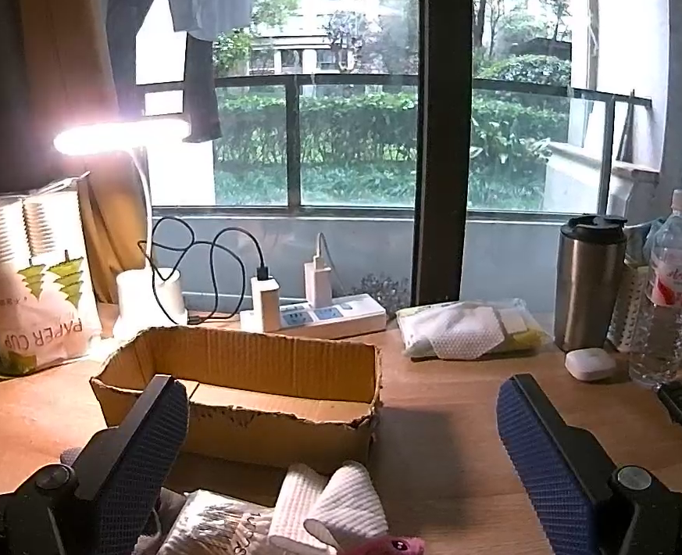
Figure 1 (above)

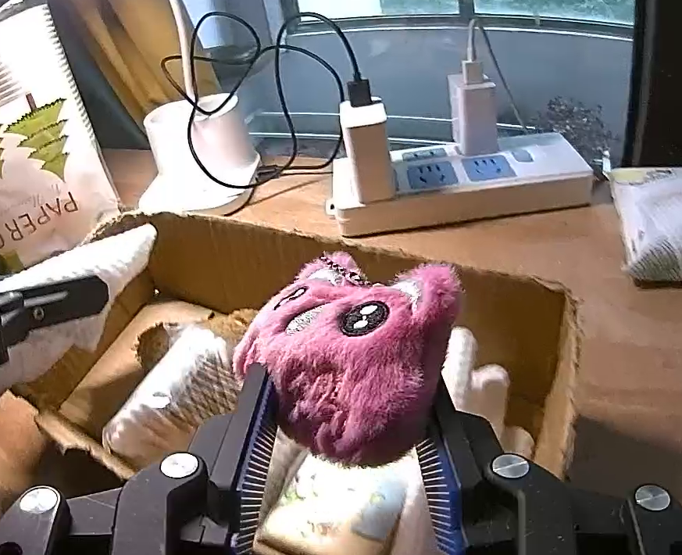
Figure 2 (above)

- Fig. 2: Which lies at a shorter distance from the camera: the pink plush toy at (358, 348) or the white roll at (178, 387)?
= pink plush toy
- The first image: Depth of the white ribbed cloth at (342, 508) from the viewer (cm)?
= 28.8
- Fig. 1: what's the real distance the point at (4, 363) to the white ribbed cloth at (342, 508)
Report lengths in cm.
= 47.7
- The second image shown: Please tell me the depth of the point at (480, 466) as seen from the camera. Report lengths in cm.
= 8.2
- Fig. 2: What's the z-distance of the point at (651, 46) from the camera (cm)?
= 30.8
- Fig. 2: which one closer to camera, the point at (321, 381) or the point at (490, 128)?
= point at (321, 381)
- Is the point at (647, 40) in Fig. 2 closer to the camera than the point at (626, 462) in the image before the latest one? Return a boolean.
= True
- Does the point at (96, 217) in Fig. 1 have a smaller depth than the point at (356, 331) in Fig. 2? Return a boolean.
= False
